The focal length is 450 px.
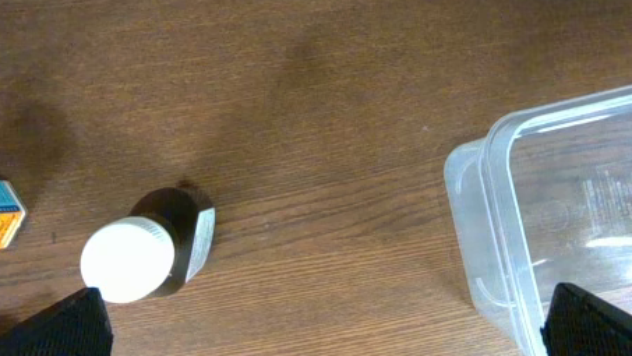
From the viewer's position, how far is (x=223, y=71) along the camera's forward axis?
28.4 cm

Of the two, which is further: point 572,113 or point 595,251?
point 595,251

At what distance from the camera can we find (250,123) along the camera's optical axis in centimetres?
28.4

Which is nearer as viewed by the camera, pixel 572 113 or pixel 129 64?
pixel 572 113

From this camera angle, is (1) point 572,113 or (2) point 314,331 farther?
(2) point 314,331

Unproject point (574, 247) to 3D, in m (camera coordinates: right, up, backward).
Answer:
(0.168, -0.046, -0.291)

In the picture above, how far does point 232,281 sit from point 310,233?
0.181ft

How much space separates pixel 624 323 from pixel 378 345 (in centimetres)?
22.6

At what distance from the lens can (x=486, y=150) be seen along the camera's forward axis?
0.194 metres

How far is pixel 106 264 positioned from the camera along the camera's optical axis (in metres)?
0.169

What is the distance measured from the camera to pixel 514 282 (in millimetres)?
189

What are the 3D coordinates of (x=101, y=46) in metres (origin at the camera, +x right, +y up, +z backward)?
(-0.133, 0.082, -0.281)

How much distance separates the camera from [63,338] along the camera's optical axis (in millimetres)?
83

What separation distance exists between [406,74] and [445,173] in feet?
0.225

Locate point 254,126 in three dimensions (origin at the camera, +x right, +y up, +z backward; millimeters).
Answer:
(-38, 32, -284)

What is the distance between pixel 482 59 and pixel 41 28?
28.1cm

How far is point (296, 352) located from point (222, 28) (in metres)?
0.206

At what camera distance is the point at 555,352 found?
0.304 ft

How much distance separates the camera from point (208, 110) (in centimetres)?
28.3

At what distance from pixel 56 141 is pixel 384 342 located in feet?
0.772

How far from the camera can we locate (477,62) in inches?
11.48
